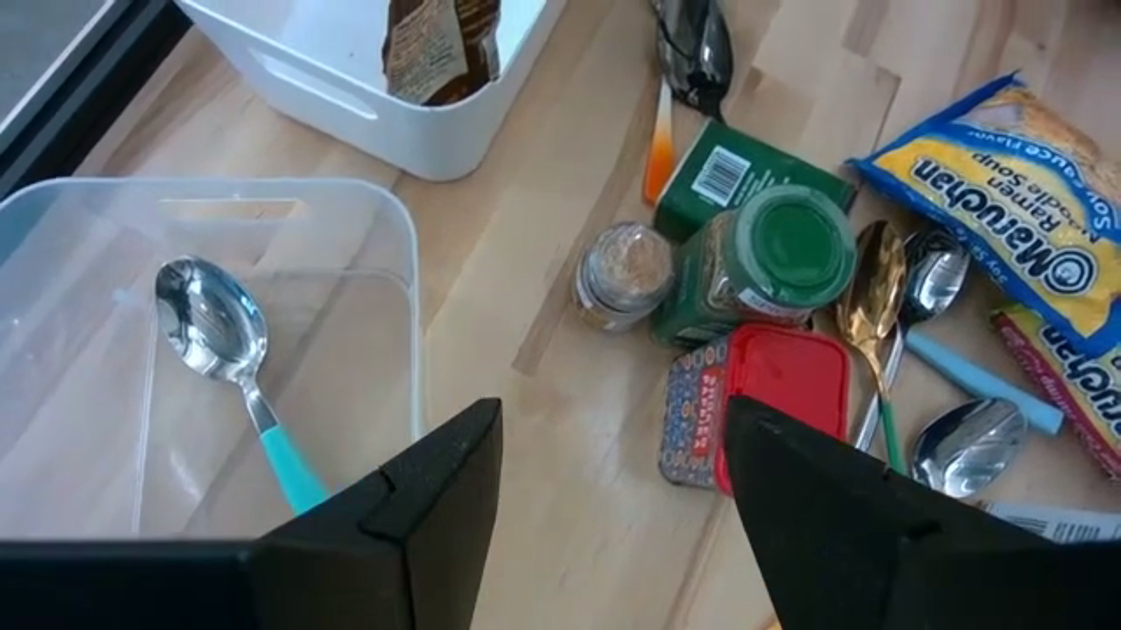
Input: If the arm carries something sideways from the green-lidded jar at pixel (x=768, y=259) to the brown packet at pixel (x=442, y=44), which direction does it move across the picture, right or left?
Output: left
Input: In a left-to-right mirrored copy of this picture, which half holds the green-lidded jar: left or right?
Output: left
